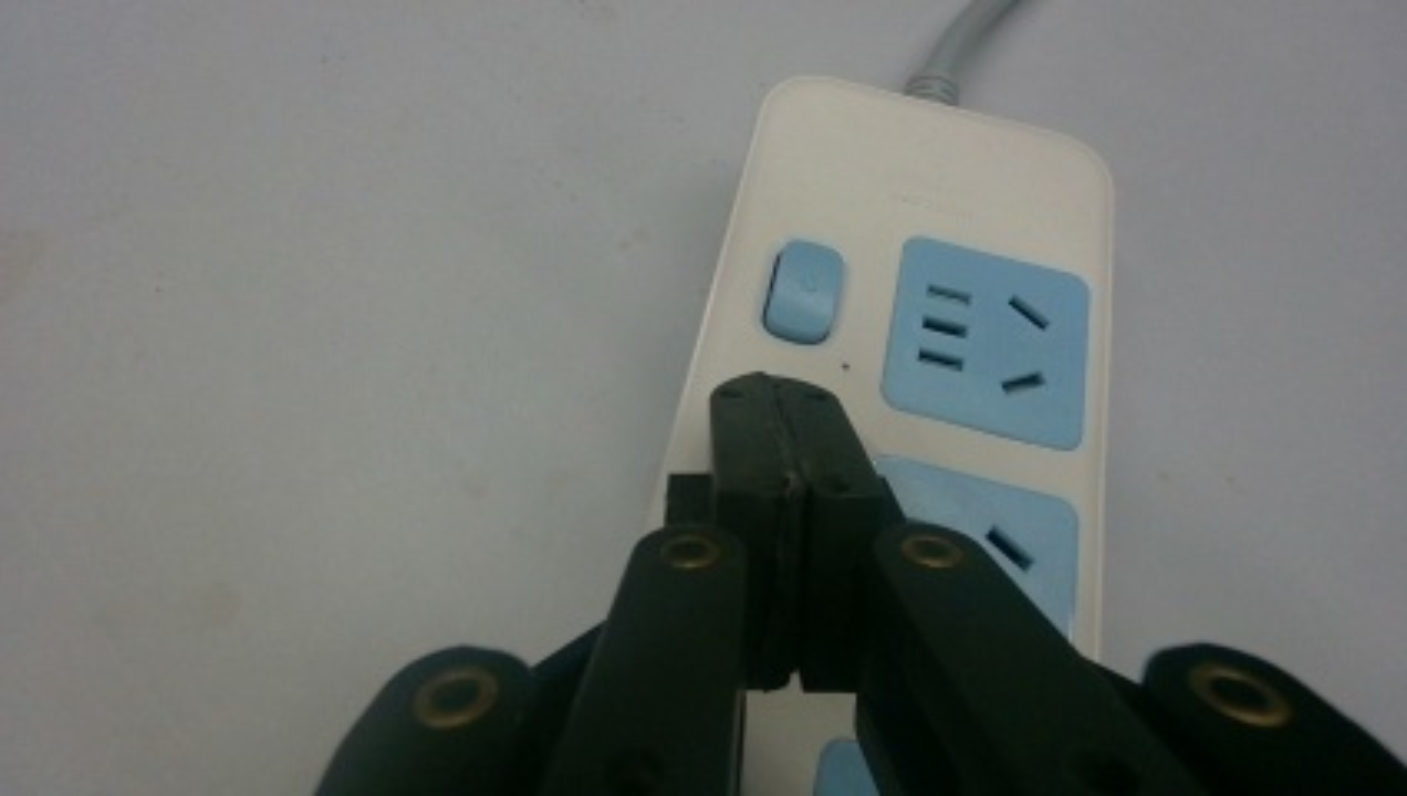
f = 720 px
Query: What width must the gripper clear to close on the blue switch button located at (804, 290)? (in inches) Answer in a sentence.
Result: To fit around the blue switch button located at (804, 290), the fingers should spread 0.4 in.
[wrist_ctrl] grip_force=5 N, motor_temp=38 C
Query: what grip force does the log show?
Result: The log shows a grip force of 5 N.
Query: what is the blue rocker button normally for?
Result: It's normally used to switch the power on or off.
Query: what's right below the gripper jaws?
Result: The power strip is below the jaws.
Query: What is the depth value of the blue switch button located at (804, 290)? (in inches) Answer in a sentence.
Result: The scene depth at the blue switch button located at (804, 290) is 4.8 in.
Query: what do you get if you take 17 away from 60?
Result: You get 43.
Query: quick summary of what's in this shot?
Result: A closed black gripper is in front of a white power strip with light blue sockets, lying on a plain pale grey surface.
